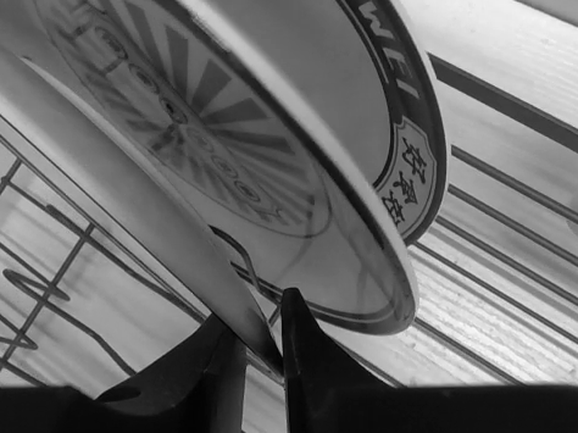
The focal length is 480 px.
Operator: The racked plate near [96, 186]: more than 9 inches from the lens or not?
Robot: Nope.
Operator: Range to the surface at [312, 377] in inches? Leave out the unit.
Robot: 3.1
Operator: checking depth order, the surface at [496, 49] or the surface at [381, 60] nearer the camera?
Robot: surface at [381, 60]
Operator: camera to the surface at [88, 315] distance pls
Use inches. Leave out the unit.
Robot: 10.6
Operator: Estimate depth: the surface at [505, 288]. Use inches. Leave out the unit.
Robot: 9.5
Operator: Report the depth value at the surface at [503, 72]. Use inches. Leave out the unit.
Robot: 10.4
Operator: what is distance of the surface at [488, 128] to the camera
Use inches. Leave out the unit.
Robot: 10.2
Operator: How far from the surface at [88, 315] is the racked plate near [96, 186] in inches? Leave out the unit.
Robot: 8.0
